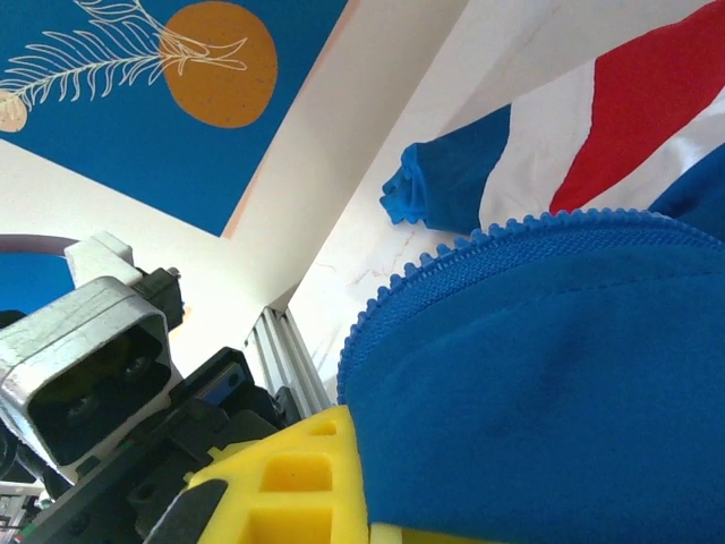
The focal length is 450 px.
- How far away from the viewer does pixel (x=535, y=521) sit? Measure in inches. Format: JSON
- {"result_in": 2.1}
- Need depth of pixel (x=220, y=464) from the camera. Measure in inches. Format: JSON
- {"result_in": 2.7}
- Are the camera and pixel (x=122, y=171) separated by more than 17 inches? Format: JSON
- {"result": true}
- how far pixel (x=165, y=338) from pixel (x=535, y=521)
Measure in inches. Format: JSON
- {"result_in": 4.9}
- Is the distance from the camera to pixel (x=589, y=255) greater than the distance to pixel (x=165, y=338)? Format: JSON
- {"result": false}
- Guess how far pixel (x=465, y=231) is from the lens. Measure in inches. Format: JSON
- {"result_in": 16.5}
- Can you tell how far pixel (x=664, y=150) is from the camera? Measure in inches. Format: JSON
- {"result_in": 10.8}
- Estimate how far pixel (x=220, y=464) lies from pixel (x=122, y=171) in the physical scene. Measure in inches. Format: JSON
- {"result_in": 26.0}
